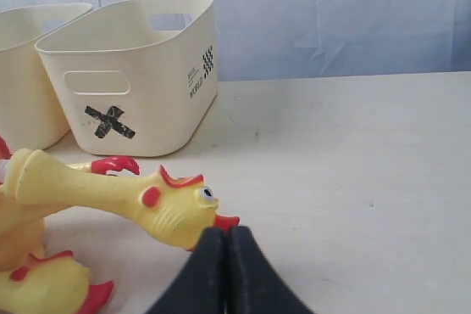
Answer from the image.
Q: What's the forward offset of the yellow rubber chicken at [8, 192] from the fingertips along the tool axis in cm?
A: ~16.7 centimeters
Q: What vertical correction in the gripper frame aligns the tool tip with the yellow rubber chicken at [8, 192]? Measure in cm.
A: 6.3 centimeters down
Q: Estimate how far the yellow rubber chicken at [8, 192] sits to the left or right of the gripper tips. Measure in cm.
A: 15.1 centimeters left
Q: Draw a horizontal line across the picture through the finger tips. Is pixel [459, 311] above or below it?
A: below
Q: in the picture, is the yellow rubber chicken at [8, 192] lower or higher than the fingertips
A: higher
